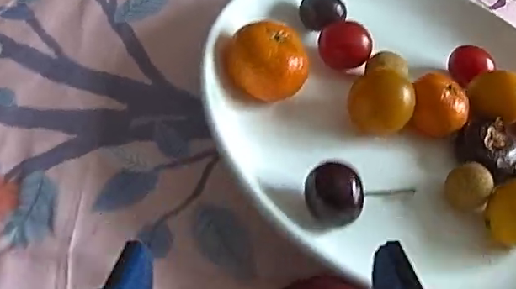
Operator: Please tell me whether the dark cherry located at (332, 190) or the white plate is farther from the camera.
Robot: the white plate
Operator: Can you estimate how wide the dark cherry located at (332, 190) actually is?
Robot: 1 in
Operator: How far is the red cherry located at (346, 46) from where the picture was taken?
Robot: 12 in
